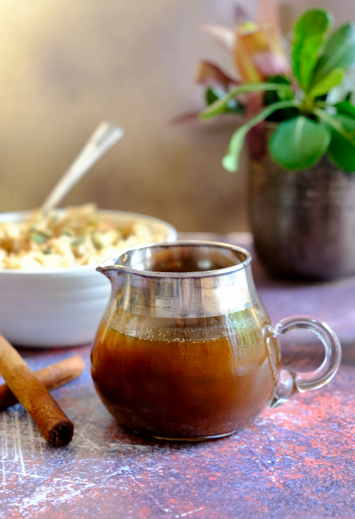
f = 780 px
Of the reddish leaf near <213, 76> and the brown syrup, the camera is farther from the reddish leaf.
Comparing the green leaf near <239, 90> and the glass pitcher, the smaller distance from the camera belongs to the glass pitcher.
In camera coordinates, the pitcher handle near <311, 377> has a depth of 0.39 meters.
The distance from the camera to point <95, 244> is 0.51 meters.
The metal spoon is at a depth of 0.59 meters.
